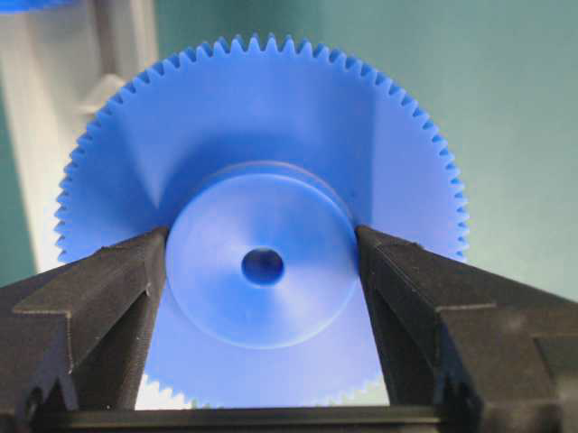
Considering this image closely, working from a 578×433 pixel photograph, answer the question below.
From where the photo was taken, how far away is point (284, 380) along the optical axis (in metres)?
0.184

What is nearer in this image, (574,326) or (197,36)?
(574,326)

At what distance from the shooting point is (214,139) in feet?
0.539

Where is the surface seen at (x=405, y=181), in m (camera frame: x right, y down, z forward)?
(0.037, -0.009, 0.169)

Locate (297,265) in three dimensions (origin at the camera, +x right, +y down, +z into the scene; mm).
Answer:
(5, 15, 160)

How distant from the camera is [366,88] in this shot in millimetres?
160

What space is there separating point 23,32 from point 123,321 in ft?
0.585

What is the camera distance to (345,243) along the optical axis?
0.517ft

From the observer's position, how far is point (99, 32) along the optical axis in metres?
0.256

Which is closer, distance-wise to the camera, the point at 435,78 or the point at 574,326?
the point at 574,326

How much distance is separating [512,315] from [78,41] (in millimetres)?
227

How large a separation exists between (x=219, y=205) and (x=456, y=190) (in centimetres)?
7.0

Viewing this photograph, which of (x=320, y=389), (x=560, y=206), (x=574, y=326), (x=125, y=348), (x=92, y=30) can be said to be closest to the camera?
(x=574, y=326)

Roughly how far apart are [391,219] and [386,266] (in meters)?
0.045

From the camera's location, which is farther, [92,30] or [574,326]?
[92,30]

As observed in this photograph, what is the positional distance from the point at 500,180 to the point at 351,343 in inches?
6.28

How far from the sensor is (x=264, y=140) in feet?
0.539

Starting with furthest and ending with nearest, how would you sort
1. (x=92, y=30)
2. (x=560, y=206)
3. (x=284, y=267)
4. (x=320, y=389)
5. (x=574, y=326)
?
(x=560, y=206) → (x=92, y=30) → (x=320, y=389) → (x=284, y=267) → (x=574, y=326)

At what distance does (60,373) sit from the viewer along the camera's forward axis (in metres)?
0.094

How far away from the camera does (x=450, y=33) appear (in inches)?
10.58

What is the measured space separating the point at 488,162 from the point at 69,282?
235mm

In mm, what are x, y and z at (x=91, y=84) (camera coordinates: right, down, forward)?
(-86, -59, 265)

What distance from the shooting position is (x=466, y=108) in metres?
0.281
